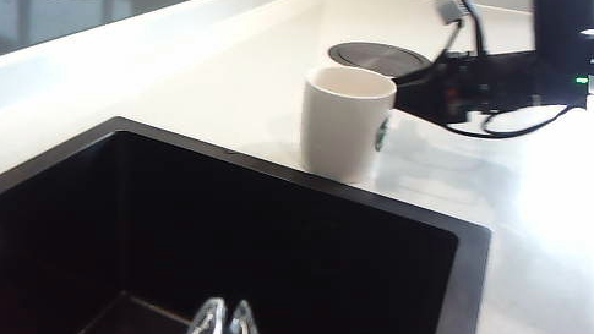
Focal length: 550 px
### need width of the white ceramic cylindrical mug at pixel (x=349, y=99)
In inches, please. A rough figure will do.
3 in.

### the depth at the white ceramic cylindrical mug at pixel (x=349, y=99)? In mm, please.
496 mm.

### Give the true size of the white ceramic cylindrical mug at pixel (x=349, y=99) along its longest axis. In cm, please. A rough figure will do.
11 cm.

